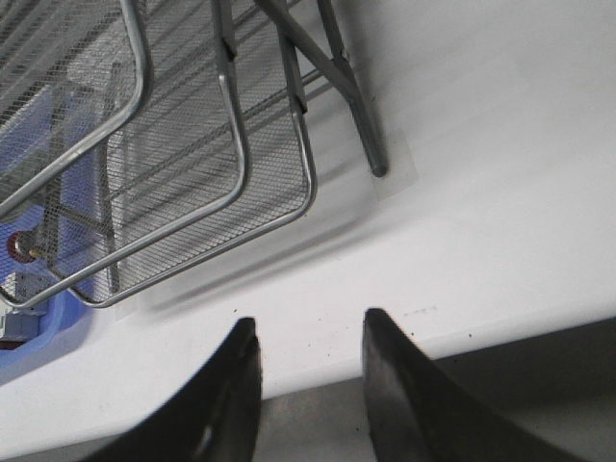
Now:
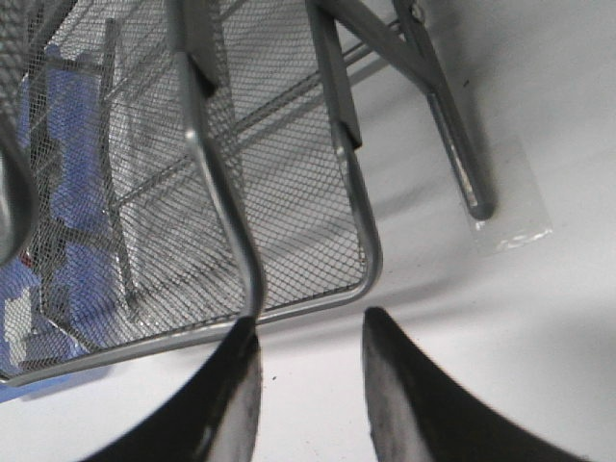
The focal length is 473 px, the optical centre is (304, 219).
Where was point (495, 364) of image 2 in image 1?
[385, 264]
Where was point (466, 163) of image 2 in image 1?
[371, 143]
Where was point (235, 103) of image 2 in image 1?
[217, 116]
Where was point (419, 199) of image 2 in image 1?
[343, 170]
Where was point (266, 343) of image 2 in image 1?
[230, 285]
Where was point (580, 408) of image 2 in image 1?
[433, 280]
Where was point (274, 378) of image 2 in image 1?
[235, 311]
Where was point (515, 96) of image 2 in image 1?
[400, 105]
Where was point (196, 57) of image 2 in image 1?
[226, 40]
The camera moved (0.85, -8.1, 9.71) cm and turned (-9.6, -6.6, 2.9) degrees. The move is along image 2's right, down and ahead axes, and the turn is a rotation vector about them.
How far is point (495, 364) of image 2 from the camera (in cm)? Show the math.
Same point in image 1: (385, 264)
Lens distortion: small
Corrected for the turn = (385, 264) rotated by (9.6, 6.6, -2.9) degrees = (443, 179)
Disparity in y = 179 - 364 = -185 px
Pixels from centre = 179 - 219 = -40 px
Depth = (focal length * move down - pixels from centre * move ahead) / disparity = (473 * (-8.1) - (-40) * 9.71) / (-185) = (-3831.3 - (-388.4)) / (-185) = -3442.9 / (-185) = 18.6 cm
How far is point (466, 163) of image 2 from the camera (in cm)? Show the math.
Same point in image 1: (371, 143)
Lens distortion: small
Corrected for the turn = (371, 143) rotated by (9.6, 6.6, -2.9) degrees = (426, 51)
Disparity in y = 51 - 163 = -112 px
Pixels from centre = 51 - 219 = -168 px
Depth = (focal length * move down - pixels from centre * move ahead) / disparity = (473 * (-8.1) - (-168) * 9.71) / (-112) = (-3831.3 - (-1631.28)) / (-112) = -2200.02 / (-112) = 19.6 cm
